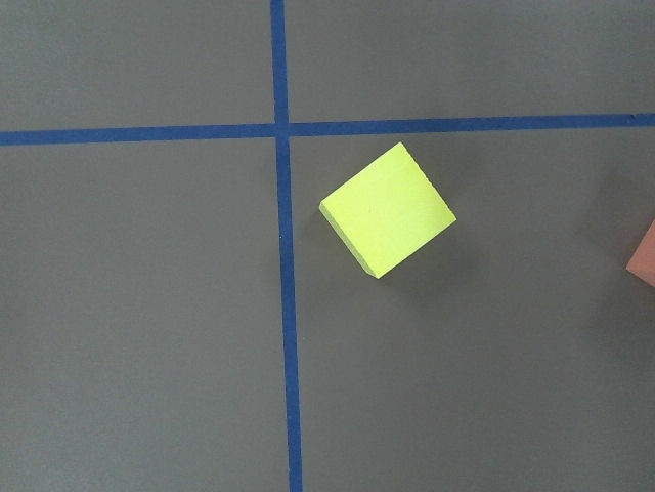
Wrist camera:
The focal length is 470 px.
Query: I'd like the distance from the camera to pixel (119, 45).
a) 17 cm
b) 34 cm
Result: b
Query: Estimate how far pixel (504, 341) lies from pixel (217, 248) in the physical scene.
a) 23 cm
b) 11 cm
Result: a
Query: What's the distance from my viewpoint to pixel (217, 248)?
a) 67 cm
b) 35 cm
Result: b
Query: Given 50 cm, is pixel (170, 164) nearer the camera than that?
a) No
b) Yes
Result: b
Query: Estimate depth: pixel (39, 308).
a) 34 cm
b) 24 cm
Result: a
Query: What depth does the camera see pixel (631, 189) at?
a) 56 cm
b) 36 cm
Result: b
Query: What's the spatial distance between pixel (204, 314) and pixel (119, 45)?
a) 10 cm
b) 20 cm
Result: b
